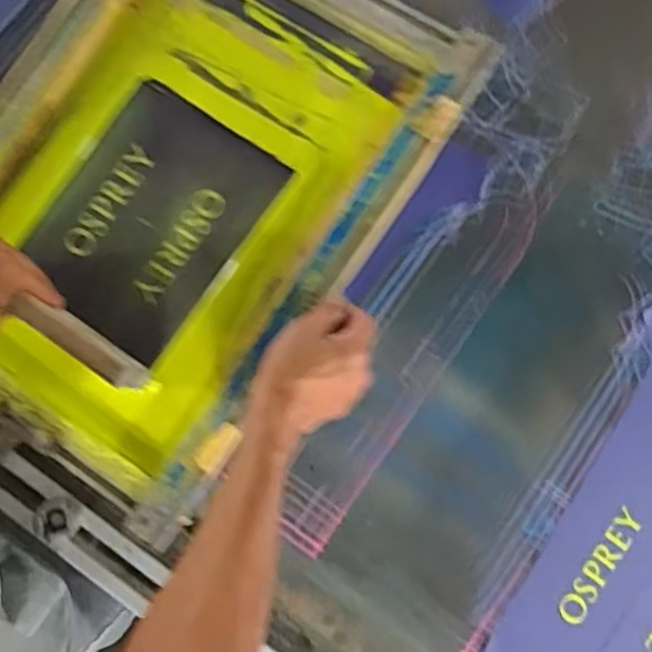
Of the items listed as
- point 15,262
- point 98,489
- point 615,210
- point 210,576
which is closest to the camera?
point 210,576

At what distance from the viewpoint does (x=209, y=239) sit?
2.205ft

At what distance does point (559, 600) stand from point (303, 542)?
0.844 feet

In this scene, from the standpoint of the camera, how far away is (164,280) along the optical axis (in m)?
0.66

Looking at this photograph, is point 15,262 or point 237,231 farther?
point 237,231

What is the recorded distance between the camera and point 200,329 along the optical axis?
65.0 centimetres

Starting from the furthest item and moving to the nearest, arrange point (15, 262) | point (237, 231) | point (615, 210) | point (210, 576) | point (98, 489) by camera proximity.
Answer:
point (615, 210) → point (237, 231) → point (98, 489) → point (15, 262) → point (210, 576)

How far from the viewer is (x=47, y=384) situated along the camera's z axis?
2.082 ft

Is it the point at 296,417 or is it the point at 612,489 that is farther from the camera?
the point at 612,489

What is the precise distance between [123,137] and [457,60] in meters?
0.33

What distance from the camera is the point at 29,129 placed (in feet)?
2.13

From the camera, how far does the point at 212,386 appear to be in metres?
0.63

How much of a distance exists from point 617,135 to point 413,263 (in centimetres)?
27.0

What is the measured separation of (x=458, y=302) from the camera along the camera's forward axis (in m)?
0.75

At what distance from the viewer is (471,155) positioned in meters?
0.77

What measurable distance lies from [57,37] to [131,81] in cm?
8.3

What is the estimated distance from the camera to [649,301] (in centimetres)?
77.5

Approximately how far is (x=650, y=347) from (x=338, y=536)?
378 millimetres

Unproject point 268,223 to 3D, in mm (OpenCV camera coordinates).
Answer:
(-59, -99, 667)

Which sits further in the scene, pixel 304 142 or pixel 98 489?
pixel 304 142

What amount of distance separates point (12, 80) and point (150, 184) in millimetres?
171

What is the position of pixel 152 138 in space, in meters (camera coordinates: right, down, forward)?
(-0.174, -0.185, 0.668)

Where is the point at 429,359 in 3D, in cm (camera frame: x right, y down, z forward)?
(10.2, 3.5, 73.3)
